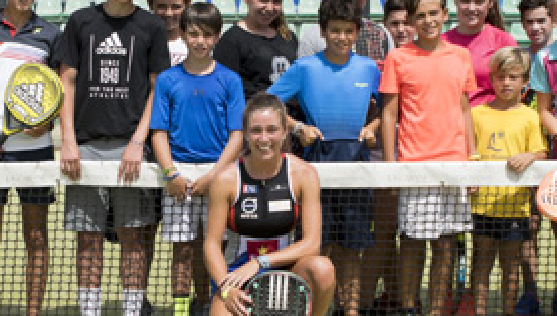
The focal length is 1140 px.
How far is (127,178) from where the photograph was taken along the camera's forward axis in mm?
5289

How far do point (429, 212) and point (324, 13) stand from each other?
108 centimetres

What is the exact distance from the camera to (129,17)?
18.1 ft

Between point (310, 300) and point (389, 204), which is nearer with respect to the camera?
point (310, 300)

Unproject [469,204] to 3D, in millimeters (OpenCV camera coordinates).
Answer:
(925, 224, 5490)

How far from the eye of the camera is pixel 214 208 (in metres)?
5.04

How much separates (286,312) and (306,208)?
0.50m

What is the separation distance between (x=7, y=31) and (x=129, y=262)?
4.16 feet

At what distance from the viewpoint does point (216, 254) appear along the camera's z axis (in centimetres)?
500

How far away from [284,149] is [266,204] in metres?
0.50

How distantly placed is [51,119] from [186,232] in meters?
0.82

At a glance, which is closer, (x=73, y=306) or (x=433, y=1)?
(x=433, y=1)

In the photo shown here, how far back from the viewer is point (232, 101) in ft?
17.7

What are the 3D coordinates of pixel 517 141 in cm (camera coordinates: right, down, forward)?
(118, -8, 558)

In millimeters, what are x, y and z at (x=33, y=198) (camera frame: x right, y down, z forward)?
(-1182, 193, 5513)

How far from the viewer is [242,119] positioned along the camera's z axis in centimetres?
533

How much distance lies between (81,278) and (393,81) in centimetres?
179

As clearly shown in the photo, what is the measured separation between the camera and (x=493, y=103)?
5697 millimetres

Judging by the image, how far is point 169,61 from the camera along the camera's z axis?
5588 mm

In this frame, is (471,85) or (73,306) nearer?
(471,85)

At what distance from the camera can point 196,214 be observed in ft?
17.9
